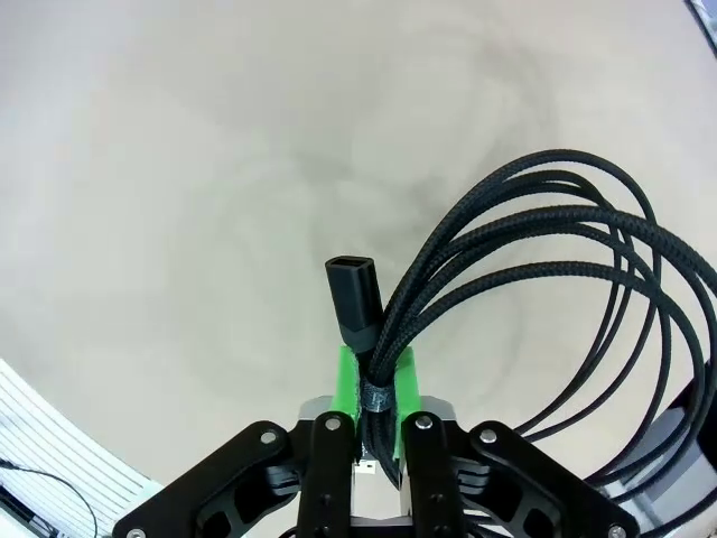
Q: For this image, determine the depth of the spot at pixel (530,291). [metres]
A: It's 0.255 metres away.
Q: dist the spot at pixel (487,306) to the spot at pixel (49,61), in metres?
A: Roughly 0.333 metres in a straight line.
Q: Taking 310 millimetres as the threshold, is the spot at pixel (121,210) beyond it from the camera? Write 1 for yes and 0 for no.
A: 0
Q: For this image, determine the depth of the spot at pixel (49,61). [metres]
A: I'd say 0.177 metres.
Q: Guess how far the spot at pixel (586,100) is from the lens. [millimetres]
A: It's about 212 millimetres away.
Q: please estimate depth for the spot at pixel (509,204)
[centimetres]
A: Approximately 23.1 centimetres.
